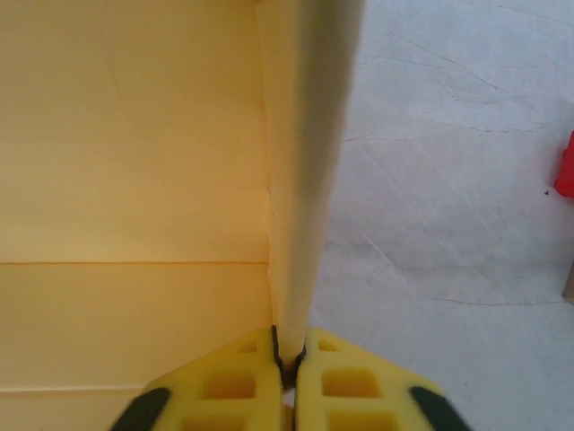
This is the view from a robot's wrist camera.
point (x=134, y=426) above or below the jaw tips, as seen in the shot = Below.
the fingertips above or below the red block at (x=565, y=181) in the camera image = Below.
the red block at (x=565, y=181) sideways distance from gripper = 0.12 meters right.
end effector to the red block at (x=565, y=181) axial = 0.07 meters.
